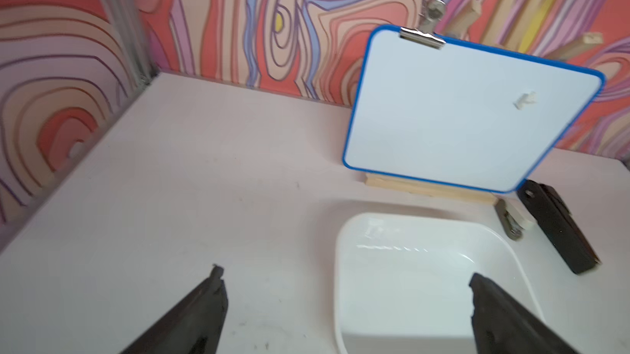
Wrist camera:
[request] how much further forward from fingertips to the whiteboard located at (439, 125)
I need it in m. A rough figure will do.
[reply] approximately 0.28 meters
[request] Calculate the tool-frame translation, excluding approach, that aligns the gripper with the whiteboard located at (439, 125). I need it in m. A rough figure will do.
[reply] 0.14 meters to the right, then 0.05 meters down
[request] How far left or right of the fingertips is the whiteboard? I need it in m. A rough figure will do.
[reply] 0.14 meters to the right
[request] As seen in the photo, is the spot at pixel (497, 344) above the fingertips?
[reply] no
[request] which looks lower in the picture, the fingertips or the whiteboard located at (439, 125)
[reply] the fingertips
